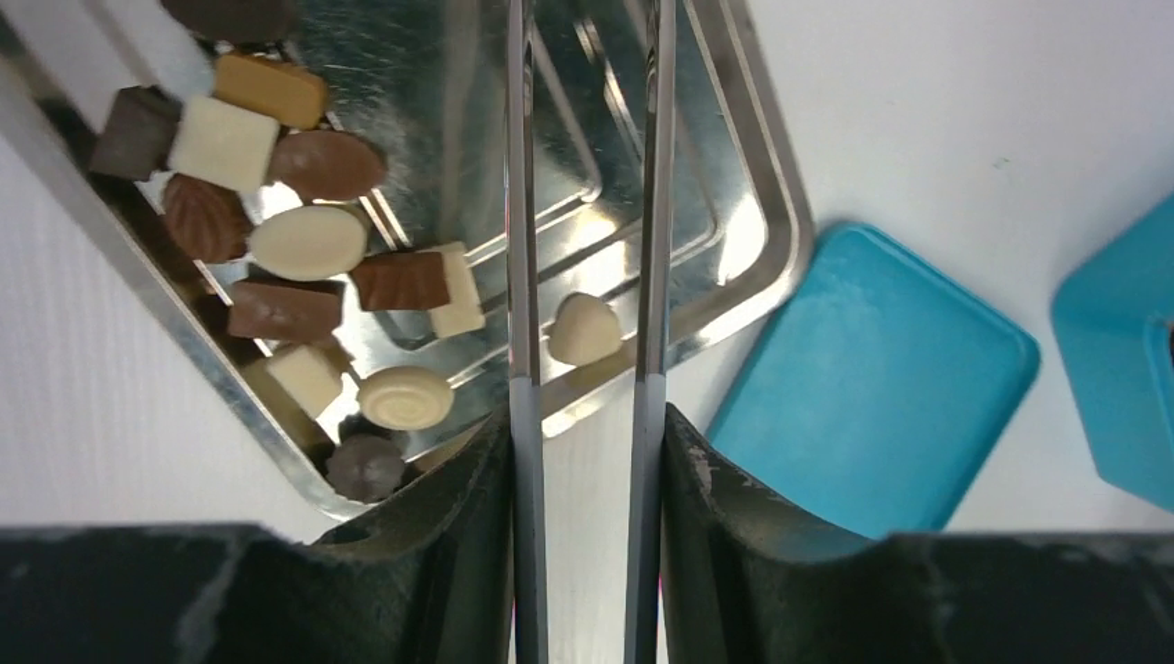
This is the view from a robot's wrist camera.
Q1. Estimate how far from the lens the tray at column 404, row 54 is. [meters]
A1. Somewhere near 0.223 meters.

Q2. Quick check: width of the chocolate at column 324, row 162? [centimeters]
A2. The chocolate at column 324, row 162: about 2.4 centimeters.

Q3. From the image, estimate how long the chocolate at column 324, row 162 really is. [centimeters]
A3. Somewhere around 3.8 centimeters.

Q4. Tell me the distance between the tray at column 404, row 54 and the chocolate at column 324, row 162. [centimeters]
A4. It's about 5.2 centimeters.

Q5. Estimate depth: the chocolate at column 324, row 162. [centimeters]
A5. Roughly 21.0 centimeters.

